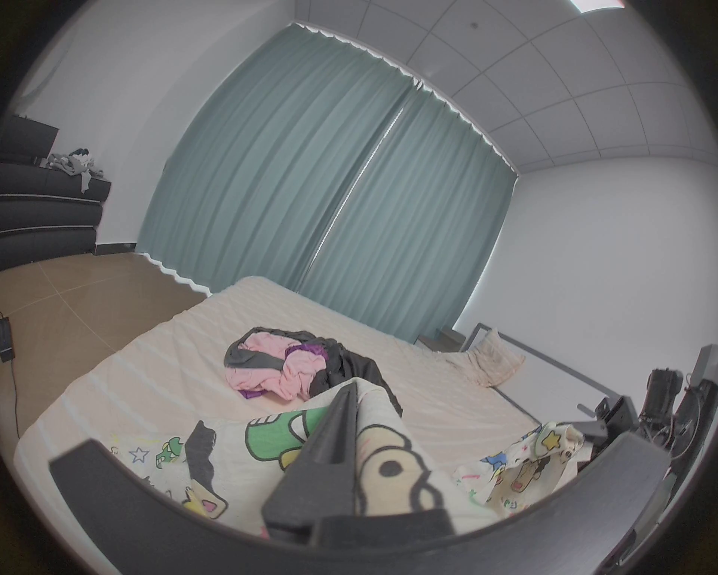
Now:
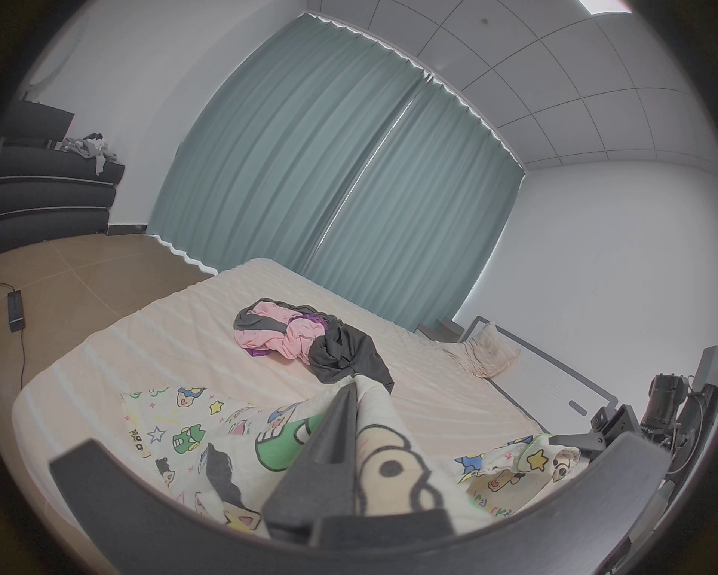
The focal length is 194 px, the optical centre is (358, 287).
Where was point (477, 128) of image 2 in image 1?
[469, 133]
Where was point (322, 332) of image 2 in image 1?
[323, 365]
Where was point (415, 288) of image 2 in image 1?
[414, 299]
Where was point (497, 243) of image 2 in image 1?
[494, 248]
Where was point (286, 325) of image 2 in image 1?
[283, 360]
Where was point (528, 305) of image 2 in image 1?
[530, 310]
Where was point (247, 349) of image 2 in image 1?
[240, 391]
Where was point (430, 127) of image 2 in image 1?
[421, 134]
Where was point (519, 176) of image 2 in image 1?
[512, 179]
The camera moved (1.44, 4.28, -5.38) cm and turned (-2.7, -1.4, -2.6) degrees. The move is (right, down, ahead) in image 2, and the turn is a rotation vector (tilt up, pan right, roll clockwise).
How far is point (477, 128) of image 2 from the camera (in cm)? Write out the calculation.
Match in image 1: (469, 133)
Lens distortion: too large to triangulate
Estimated depth ≈ 155.9 cm
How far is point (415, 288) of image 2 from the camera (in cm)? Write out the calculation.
Match in image 1: (414, 299)
Lens distortion: small
With the camera's turn undone = (414, 299) rotated by (2.7, 1.4, 2.6) degrees = (419, 293)
Disparity in y = 293 - 288 = 5 px, too small to triangulate
Estimated depth ≈ 187.6 cm
